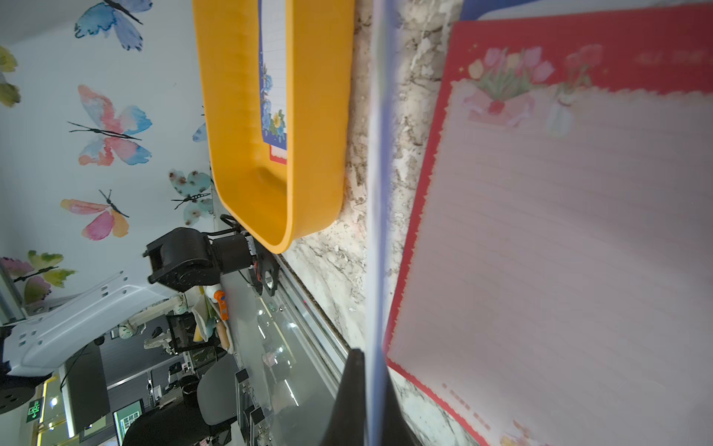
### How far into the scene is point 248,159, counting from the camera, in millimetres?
381 mm

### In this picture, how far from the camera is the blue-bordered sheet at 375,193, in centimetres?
22.4 cm

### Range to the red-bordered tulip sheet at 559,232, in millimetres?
128 mm

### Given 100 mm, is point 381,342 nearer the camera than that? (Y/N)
N

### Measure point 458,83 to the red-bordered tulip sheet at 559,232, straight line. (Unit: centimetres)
9.6 cm

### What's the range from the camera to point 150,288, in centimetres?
36.1 cm

